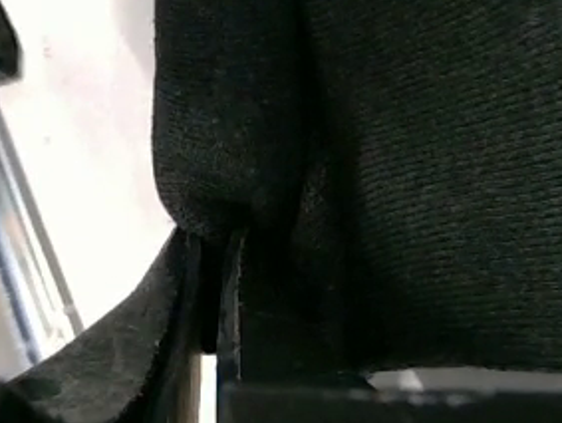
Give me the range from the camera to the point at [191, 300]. Roughly 106 mm from the viewpoint.
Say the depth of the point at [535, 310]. Close to 104 mm.
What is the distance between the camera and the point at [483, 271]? The depth is 110 mm.
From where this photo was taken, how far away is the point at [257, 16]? Depth: 122 mm.
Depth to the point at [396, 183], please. The depth is 119 mm.
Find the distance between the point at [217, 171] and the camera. 129 mm or so.
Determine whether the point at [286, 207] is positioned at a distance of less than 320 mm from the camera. yes
